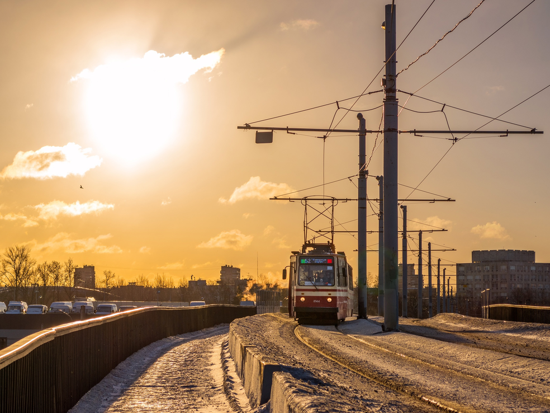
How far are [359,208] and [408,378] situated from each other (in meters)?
25.9

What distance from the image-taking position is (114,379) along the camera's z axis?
41.6ft

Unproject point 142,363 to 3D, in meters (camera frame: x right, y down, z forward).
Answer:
(-3.35, 3.98, 15.95)

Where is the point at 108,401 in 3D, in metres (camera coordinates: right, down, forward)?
(-2.76, 3.24, 10.45)

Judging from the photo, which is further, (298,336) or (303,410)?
(298,336)

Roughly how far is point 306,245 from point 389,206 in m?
9.57

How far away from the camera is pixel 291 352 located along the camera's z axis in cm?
1571

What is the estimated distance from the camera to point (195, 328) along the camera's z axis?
31663 millimetres

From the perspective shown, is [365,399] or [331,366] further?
[331,366]

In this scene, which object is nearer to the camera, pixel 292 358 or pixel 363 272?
pixel 292 358

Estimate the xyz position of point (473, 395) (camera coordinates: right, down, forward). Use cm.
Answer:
(281, 268, 881)

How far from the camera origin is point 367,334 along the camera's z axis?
2308 cm

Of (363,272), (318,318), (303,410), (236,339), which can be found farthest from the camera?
(363,272)

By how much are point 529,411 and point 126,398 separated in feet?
21.5

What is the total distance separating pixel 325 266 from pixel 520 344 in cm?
1457

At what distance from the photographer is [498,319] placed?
29.6 meters

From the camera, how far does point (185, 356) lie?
18.0m

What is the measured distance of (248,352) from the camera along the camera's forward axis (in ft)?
36.9

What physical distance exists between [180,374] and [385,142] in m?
12.8

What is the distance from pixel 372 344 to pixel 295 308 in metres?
11.8

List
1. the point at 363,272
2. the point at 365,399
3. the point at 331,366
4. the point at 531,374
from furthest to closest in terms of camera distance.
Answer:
the point at 363,272, the point at 331,366, the point at 531,374, the point at 365,399

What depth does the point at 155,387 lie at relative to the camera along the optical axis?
11.9 metres

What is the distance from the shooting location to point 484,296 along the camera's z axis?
106 ft
